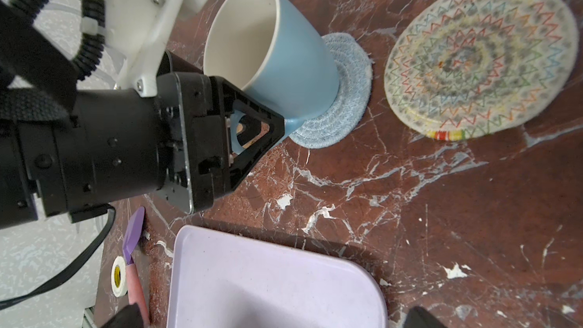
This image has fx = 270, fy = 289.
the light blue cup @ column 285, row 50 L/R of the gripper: right
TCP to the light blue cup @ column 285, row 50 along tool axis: 12.8 centimetres
